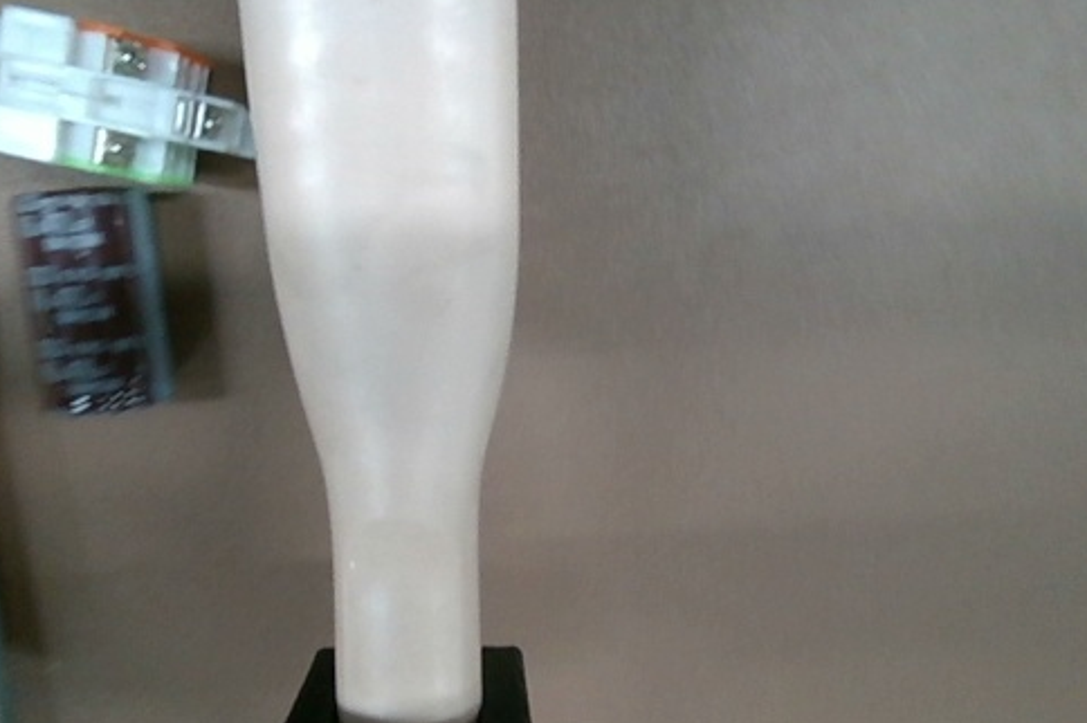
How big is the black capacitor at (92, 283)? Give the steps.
Actual size ≈ 5.2 cm
Edge pixels: (81, 189), (109, 412)
Size in the image = √((109 − 81)² + (412 − 189)²) = 225 px
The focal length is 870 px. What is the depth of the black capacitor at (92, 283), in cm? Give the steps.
Depth = focal length × actual size / size in the image = 870 × 5.2 / 225 = 20.1 cm
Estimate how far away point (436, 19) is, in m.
0.12
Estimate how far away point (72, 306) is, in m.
0.20
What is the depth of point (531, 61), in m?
0.20
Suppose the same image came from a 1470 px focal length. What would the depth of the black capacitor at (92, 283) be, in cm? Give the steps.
Depth = focal length × actual size / size in the image = 1470 × 5.2 / 225 = 34.0 cm
